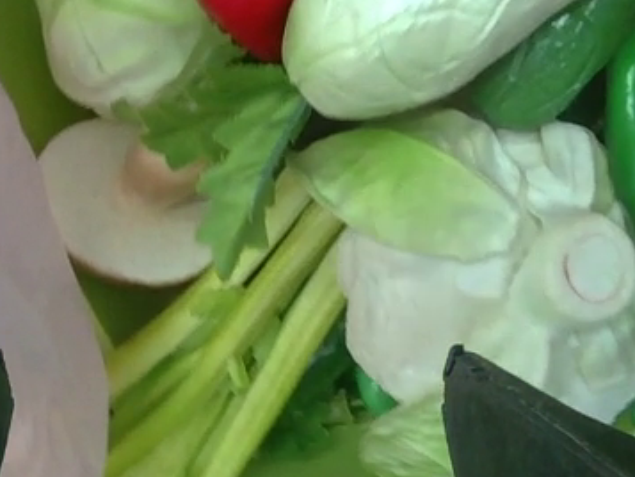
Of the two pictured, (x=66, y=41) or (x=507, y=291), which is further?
(x=66, y=41)

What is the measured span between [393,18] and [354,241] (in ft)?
0.233

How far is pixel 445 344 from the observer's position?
232 mm

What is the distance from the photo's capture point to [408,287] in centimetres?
23.3

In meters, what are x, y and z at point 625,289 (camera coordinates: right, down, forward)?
(0.086, 0.015, 0.228)

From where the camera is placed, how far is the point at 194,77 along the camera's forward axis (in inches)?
9.81

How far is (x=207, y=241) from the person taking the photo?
0.234 meters

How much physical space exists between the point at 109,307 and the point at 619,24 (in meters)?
0.201

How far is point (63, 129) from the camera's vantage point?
31.0 cm

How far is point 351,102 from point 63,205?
0.125m

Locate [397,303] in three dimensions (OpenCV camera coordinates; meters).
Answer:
(0.023, 0.020, 0.234)

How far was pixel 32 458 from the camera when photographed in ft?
0.648

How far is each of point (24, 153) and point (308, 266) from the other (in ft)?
0.393

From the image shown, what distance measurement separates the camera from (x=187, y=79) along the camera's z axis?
0.254 metres

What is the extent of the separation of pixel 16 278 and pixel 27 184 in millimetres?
30

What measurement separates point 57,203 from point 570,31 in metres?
0.179

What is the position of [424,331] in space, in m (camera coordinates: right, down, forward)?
(0.031, 0.028, 0.233)

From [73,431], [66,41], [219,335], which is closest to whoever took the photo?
[73,431]

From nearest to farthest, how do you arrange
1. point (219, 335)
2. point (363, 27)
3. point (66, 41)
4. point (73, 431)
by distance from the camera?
1. point (363, 27)
2. point (73, 431)
3. point (66, 41)
4. point (219, 335)

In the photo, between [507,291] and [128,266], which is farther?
[128,266]

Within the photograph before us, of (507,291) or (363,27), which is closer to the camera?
(363,27)

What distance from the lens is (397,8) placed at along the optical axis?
0.194 metres

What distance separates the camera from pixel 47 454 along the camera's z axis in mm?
204
